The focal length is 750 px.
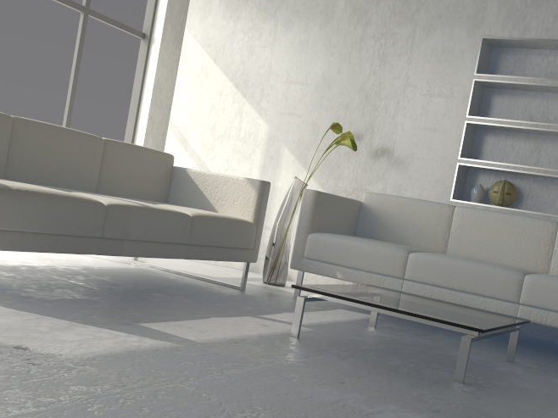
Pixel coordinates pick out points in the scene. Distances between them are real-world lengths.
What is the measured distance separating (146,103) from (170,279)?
3155 mm

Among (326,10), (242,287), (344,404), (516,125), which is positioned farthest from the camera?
(326,10)

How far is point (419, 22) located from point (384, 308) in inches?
103

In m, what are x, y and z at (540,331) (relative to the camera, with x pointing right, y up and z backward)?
(1.47, -0.69, -4.18)

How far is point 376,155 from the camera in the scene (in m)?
4.76

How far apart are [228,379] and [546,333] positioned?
276 cm

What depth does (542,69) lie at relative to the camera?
452 cm

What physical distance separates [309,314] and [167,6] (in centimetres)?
409

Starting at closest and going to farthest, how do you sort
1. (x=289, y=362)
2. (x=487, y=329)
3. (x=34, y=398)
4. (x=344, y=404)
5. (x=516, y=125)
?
(x=34, y=398) < (x=344, y=404) < (x=289, y=362) < (x=487, y=329) < (x=516, y=125)

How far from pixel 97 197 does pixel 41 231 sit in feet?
1.44

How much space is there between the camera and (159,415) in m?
1.53

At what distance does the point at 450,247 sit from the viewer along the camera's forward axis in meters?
4.24

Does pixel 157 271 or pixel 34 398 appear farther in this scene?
pixel 157 271

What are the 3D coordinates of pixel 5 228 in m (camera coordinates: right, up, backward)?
(-0.92, -0.07, -2.55)

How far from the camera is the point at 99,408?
151 centimetres

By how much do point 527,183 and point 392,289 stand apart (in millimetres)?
1560

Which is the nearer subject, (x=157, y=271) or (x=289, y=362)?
(x=289, y=362)

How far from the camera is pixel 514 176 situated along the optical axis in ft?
14.9

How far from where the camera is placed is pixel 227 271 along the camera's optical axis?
483 centimetres

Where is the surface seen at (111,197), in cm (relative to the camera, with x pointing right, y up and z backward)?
(-73, 5, -328)

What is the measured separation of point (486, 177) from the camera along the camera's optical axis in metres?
4.62

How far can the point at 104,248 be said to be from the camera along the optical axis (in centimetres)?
299

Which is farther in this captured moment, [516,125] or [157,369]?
[516,125]
